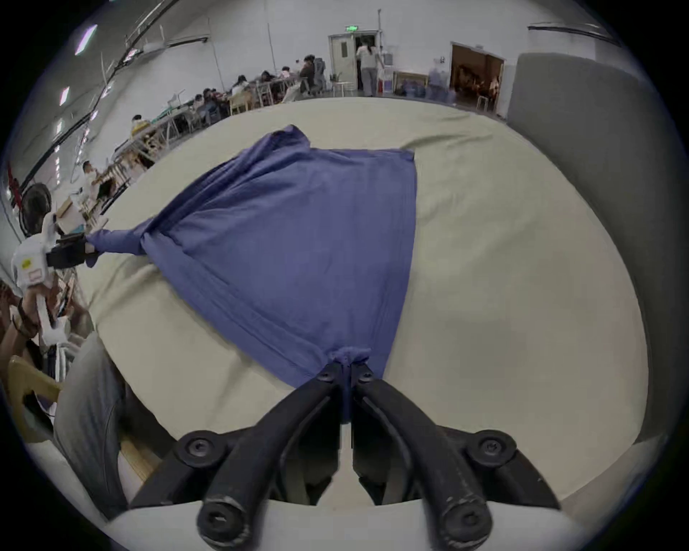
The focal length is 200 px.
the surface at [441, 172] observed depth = 28.9 cm
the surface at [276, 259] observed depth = 20.1 cm
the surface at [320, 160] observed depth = 31.6 cm
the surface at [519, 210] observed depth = 23.1 cm
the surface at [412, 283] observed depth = 17.9 cm
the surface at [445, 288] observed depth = 17.1 cm
